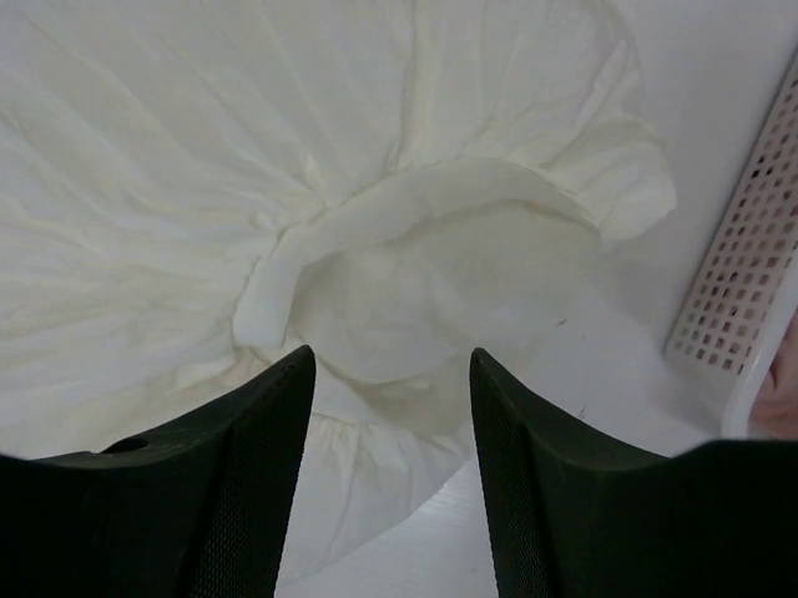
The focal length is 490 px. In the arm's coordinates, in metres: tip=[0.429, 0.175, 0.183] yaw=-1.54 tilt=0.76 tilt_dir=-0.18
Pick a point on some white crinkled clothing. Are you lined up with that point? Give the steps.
White crinkled clothing: pixel (383, 183)
Going straight down, the gripper lands at: (351, 293)
Error right in the image ≈ 0.020 m
Error up in the image ≈ 0.067 m
Image right, in the arm's axes = (cos(yaw), sin(yaw)) = (cos(-1.54), sin(-1.54)) = (0.031, -1.000)
Image up, in the arm's axes = (-sin(yaw), cos(yaw)) = (1.000, 0.031)
Move = error right × image right + error up × image up = 0.020 × (0.031, -1.000) + 0.067 × (1.000, 0.031) = (0.068, -0.018) m
Target = tip + move = (0.429, 0.175) + (0.068, -0.018) = (0.497, 0.157) m
Distance to move = √(0.068² + (-0.018)²) = 0.070 m
Lined up (within 0.02 m)? 0.070 ≥ 0.02, so no
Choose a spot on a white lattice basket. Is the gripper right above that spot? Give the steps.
White lattice basket: pixel (738, 310)
Going straight down, the gripper lands at: (351, 293)
Error right in the image ≈ 0.221 m
Error up in the image ≈ -0.007 m
Image right, in the arm's axes = (cos(yaw), sin(yaw)) = (cos(-1.54), sin(-1.54)) = (0.031, -1.000)
Image up, in the arm's axes = (-sin(yaw), cos(yaw)) = (1.000, 0.031)
Move = error right × image right + error up × image up = 0.221 × (0.031, -1.000) + (-0.007) × (1.000, 0.031) = (0.000, -0.221) m
Target = tip + move = (0.429, 0.175) + (0.000, -0.221) = (0.429, -0.046) m
Distance to move = √(0.000² + (-0.221)²) = 0.221 m
Lined up (within 0.02 m)? 0.221 ≥ 0.02, so no
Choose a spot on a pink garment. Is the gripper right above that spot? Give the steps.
Pink garment: pixel (774, 411)
Going straight down, the gripper lands at: (351, 293)
Error right in the image ≈ 0.248 m
Error up in the image ≈ -0.069 m
Image right, in the arm's axes = (cos(yaw), sin(yaw)) = (cos(-1.54), sin(-1.54)) = (0.031, -1.000)
Image up, in the arm's axes = (-sin(yaw), cos(yaw)) = (1.000, 0.031)
Move = error right × image right + error up × image up = 0.248 × (0.031, -1.000) + (-0.069) × (1.000, 0.031) = (-0.061, -0.250) m
Target = tip + move = (0.429, 0.175) + (-0.061, -0.250) = (0.368, -0.075) m
Distance to move = √((-0.061)² + (-0.250)²) = 0.257 m
Lined up (within 0.02 m)? 0.257 ≥ 0.02, so no
